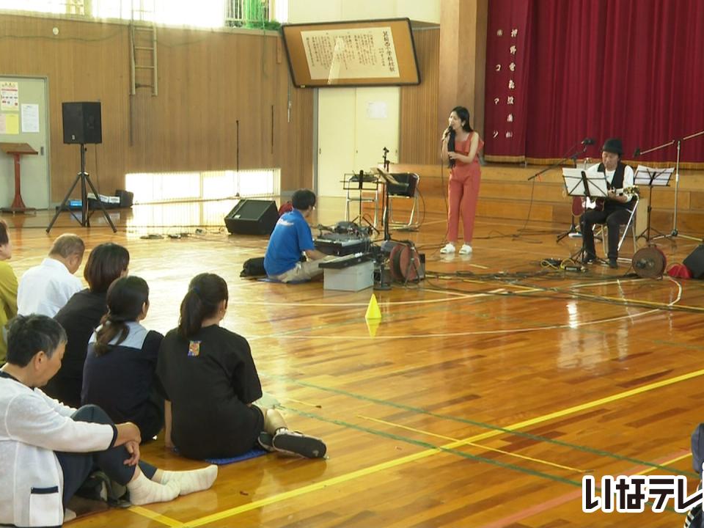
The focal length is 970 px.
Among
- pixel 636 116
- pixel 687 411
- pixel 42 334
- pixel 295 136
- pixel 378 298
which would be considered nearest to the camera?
pixel 42 334

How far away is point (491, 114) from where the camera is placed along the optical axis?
16.7m

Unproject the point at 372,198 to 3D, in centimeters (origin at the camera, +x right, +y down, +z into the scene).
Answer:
(36, -112, 1662)

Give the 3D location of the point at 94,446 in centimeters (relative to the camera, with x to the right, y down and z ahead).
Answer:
(-86, 61, 321)

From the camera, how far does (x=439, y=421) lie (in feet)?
15.3

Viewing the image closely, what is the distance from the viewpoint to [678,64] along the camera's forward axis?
1470 centimetres

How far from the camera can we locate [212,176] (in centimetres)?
1834

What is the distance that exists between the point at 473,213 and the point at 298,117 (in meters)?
9.03

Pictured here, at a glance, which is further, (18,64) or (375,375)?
(18,64)

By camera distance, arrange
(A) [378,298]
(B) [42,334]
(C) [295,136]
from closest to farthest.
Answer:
(B) [42,334]
(A) [378,298]
(C) [295,136]

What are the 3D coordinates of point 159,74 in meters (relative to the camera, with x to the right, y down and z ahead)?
(-3.40, -3.35, 17.03)

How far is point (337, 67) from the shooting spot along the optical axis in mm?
18302

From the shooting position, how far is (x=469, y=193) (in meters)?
11.0

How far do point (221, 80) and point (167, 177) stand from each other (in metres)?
2.10

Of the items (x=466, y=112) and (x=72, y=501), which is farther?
(x=466, y=112)

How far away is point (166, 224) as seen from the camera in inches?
540

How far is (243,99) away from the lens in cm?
1843

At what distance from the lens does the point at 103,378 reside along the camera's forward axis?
3984 mm

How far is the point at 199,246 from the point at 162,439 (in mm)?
7161

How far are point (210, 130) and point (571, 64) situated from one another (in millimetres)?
6600

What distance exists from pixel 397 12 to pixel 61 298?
1343 cm

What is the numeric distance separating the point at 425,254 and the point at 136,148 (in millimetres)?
7885

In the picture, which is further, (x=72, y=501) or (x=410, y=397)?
(x=410, y=397)
